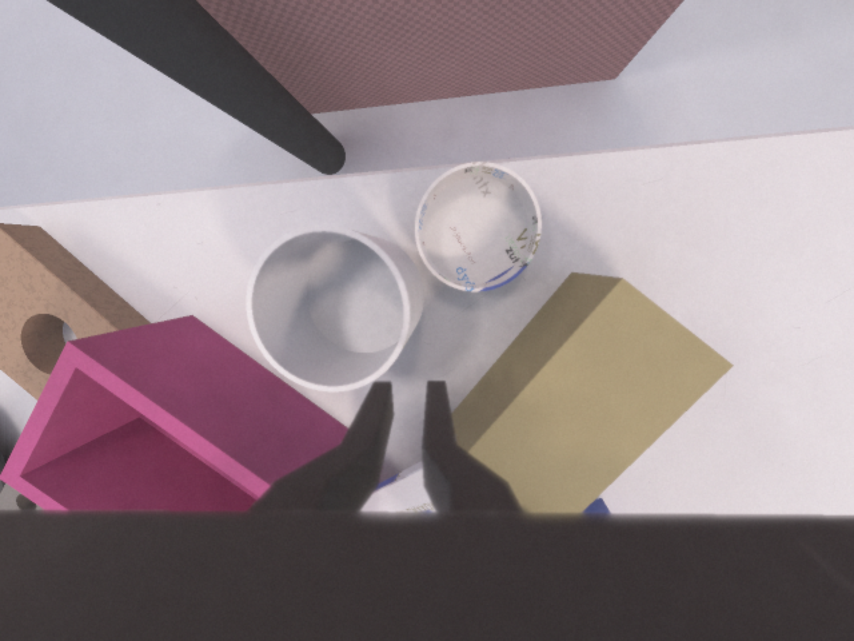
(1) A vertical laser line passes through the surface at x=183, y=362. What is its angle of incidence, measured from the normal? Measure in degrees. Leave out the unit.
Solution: 90
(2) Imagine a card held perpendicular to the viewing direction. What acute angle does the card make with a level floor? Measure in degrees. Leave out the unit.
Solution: 12
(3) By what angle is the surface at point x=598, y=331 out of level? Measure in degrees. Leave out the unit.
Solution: 0
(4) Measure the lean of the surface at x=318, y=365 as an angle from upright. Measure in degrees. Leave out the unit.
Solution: 0
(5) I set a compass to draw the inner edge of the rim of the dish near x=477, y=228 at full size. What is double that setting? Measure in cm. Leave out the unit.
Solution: 4.9
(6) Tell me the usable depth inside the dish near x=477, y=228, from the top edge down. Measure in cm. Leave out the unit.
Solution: 1.8
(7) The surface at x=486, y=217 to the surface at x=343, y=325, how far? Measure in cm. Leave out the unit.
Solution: 8.6
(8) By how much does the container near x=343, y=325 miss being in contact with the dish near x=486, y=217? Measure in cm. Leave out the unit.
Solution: 0.6
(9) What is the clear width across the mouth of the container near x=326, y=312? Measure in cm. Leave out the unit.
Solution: 5.6
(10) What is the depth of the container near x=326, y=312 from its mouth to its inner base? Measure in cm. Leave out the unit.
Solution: 4.5
